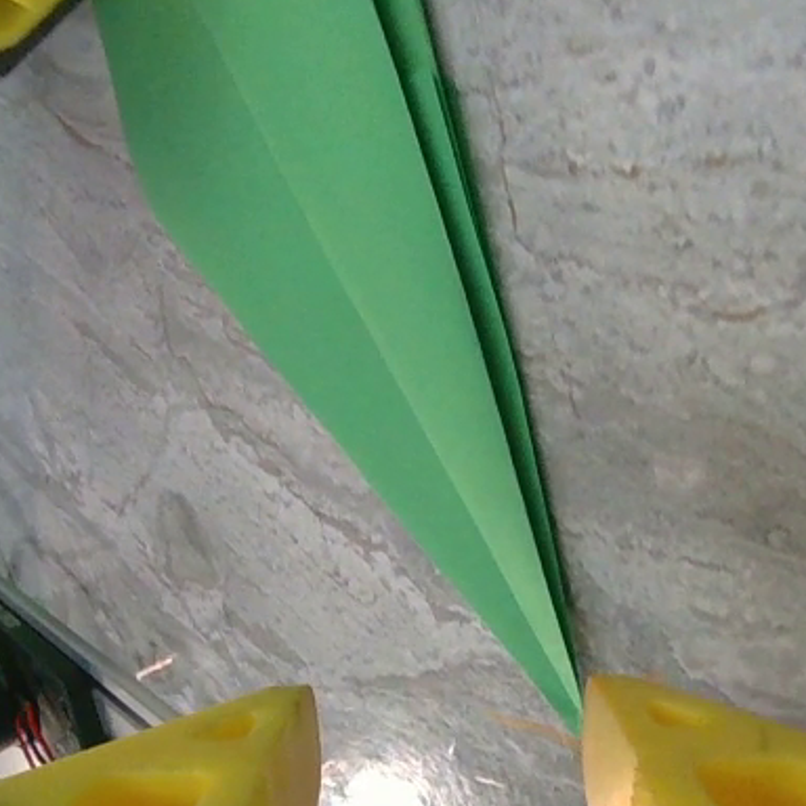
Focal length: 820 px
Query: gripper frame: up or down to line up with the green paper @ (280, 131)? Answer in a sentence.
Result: In the gripper's frame, the vertical direction toward the green paper @ (280, 131) is up.
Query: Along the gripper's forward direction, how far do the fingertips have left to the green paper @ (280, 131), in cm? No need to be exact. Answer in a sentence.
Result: Moving straight along its axis, the tool tip reaches the level of the green paper @ (280, 131) after 8 cm.
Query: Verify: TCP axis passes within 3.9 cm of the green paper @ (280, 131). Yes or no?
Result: no
